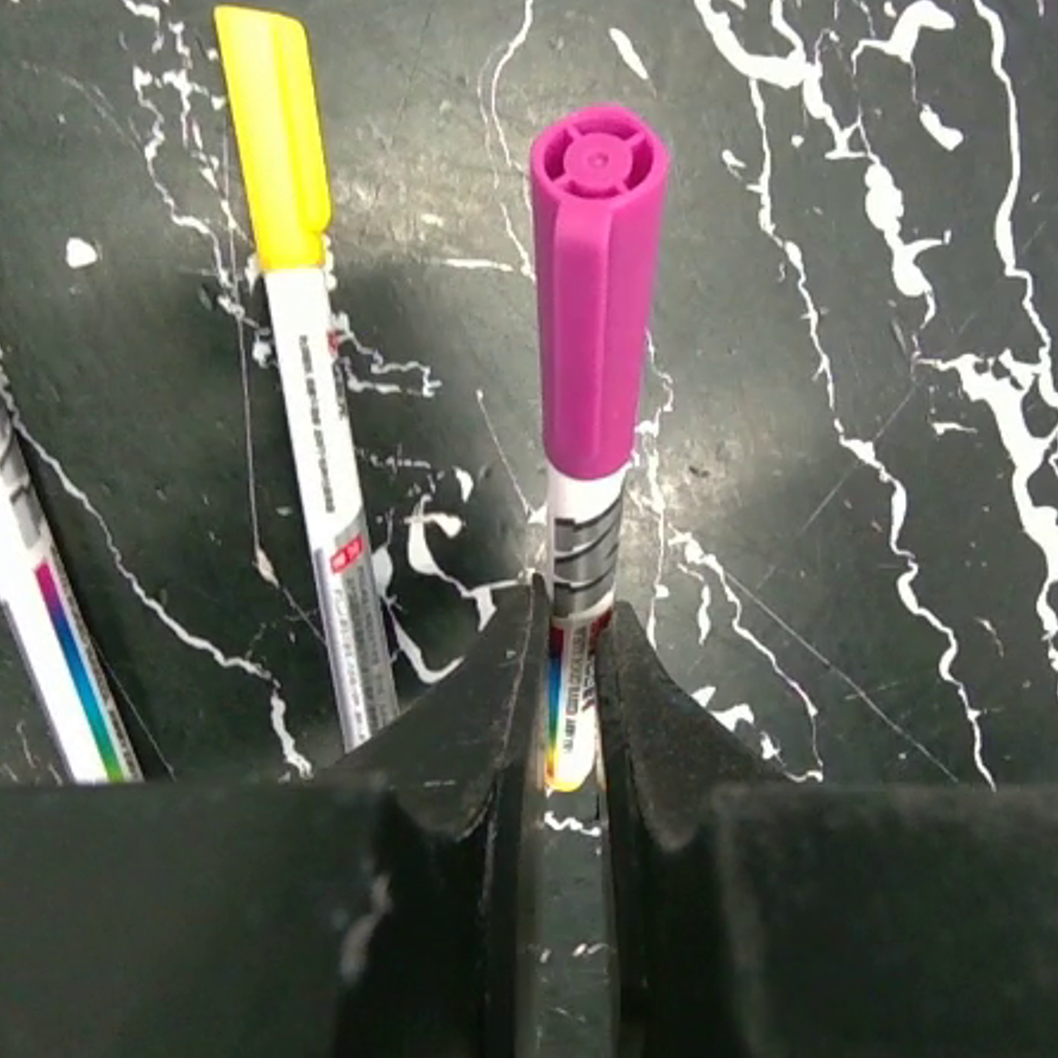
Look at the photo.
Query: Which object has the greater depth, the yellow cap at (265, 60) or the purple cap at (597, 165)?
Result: the yellow cap
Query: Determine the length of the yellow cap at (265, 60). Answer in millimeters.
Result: 39 mm
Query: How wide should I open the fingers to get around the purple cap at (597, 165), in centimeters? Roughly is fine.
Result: 1 cm
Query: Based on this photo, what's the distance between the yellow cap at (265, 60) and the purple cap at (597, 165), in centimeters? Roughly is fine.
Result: 9 cm
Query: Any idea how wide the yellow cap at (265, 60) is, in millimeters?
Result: 13 mm
